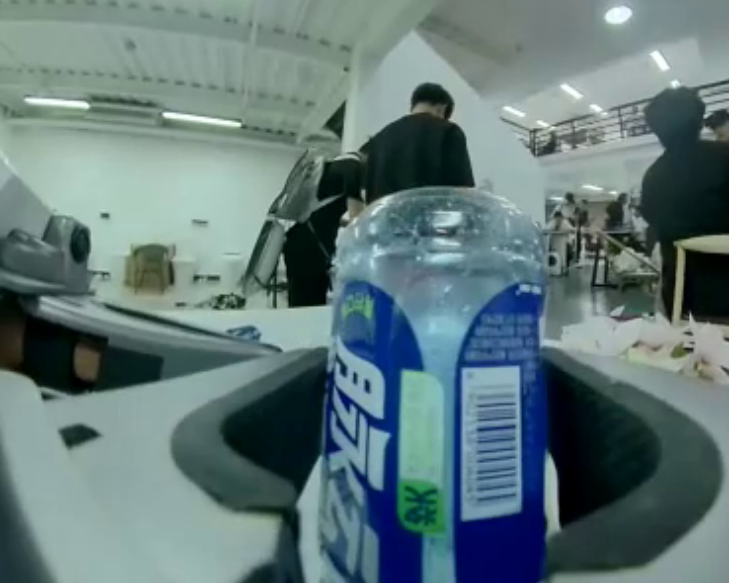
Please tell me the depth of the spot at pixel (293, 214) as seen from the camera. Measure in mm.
1523

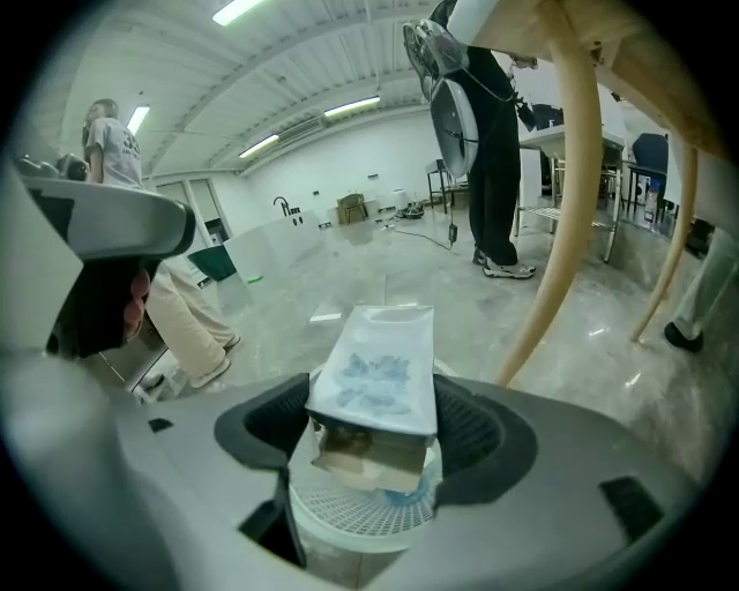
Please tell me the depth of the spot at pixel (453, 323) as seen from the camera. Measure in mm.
605

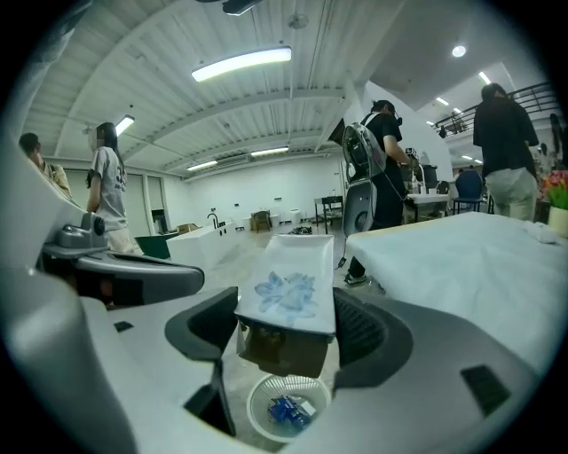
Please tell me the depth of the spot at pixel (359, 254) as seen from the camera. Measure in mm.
265

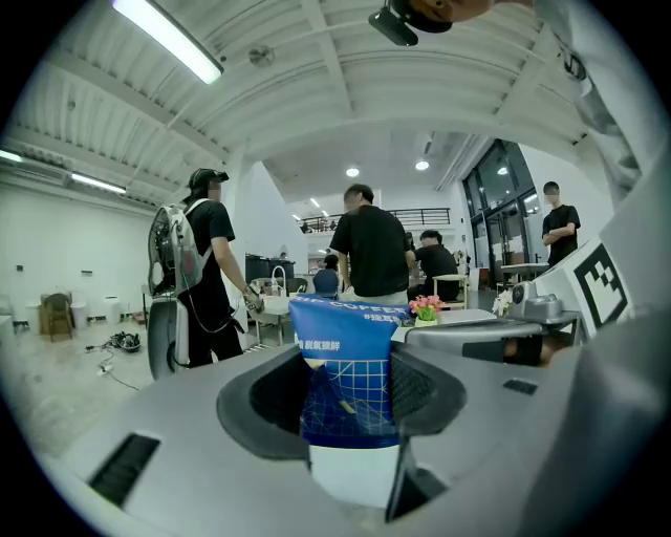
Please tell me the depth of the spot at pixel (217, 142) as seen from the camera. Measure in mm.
1557

